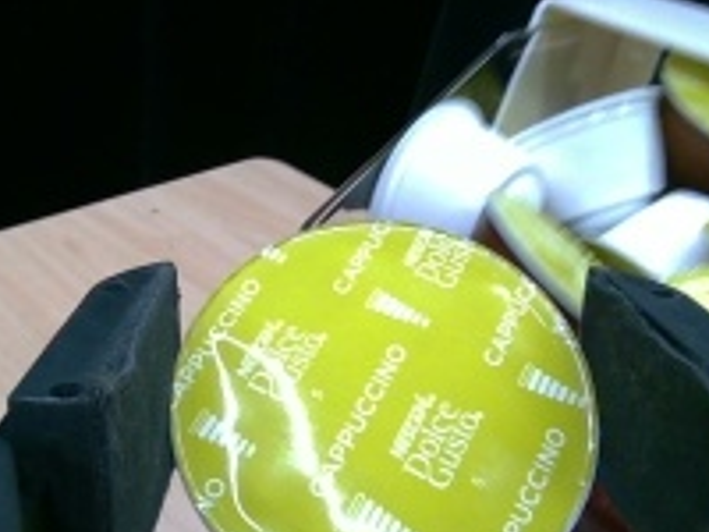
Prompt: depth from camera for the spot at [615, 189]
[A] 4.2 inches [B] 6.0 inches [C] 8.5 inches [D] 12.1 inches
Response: [C]

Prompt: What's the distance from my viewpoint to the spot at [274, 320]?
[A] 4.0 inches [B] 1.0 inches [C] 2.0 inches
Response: [A]

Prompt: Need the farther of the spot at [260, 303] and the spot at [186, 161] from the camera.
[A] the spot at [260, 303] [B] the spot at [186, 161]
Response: [B]

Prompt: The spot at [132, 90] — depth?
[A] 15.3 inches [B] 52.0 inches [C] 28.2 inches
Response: [B]

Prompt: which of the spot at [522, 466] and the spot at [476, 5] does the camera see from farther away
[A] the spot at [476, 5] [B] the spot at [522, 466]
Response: [A]

